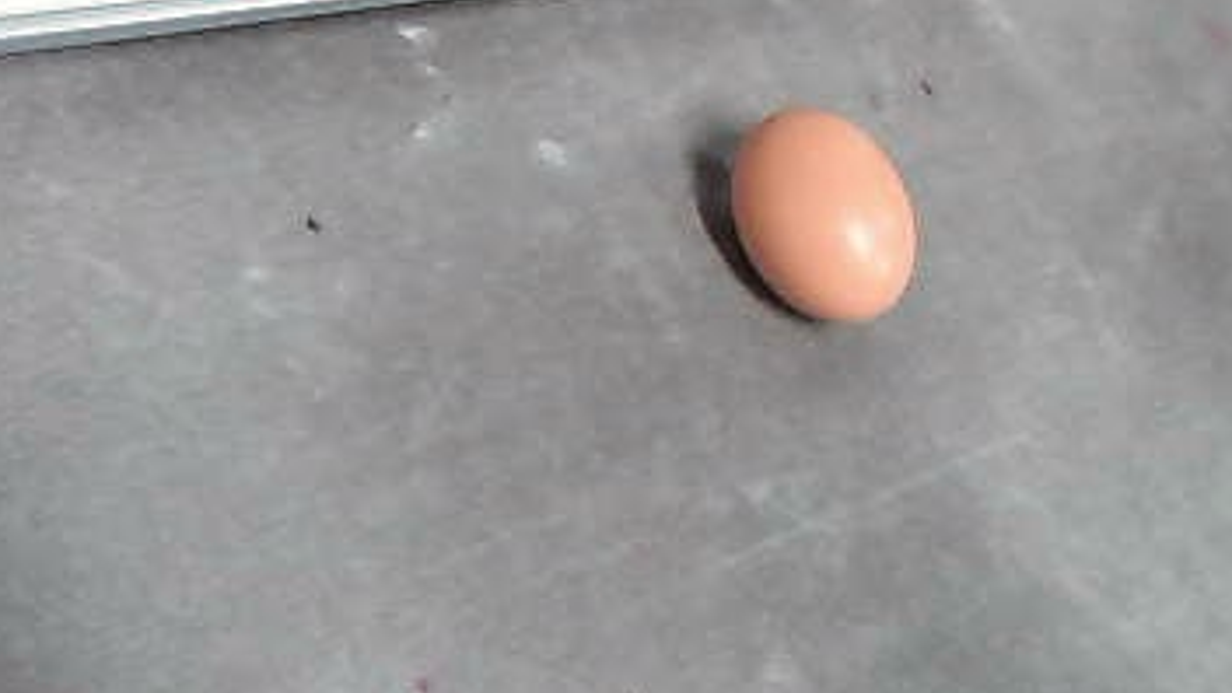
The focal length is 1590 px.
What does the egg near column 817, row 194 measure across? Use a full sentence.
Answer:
Side to side, the width of the egg near column 817, row 194 is about 46 mm.
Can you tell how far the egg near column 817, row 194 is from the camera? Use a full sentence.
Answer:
From the look of it, the egg near column 817, row 194 is 398 mm from the camera.
